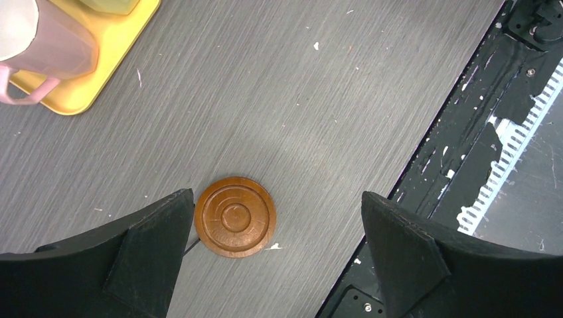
What distance along the pointing axis separates the jaws from the mug located at (50,48)?
[a] 0.319 meters
[b] 0.114 meters
[c] 0.191 meters
Answer:
c
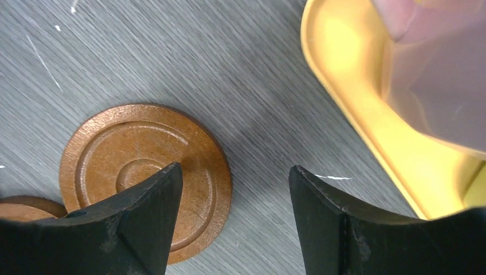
What distance along the pointing axis separates the jaws from the brown coaster located at (138,137)? I need it in meters.
Answer:
0.016 meters
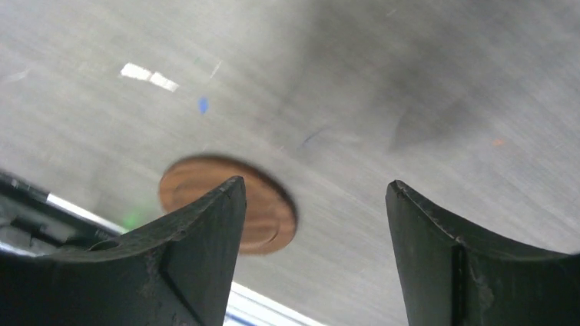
What distance along the pointing axis separates the jaws from the coaster located at (195,175)?
[a] 0.043 meters
[b] 0.029 meters
[c] 0.065 meters
[d] 0.097 meters
Answer:
b
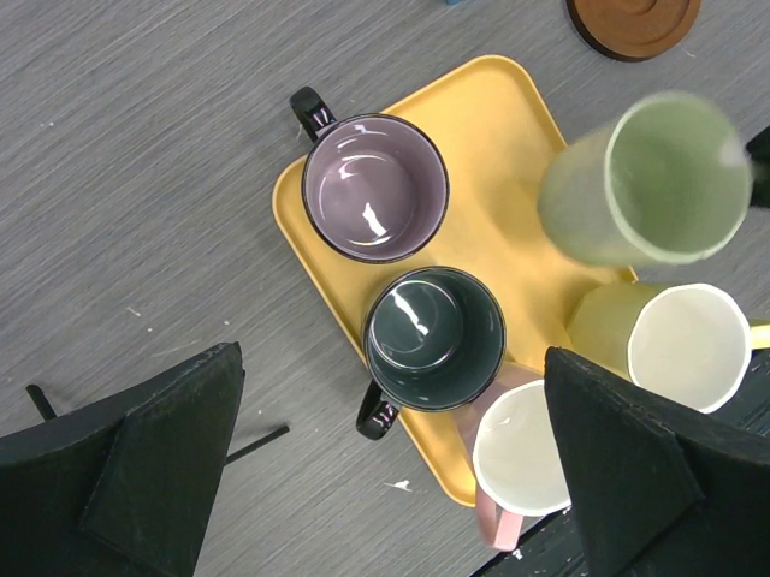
What distance along the pointing axis separates the jaws from the dark cup located at (433,337)?
[a] 0.067 meters
[b] 0.148 meters
Answer:
b
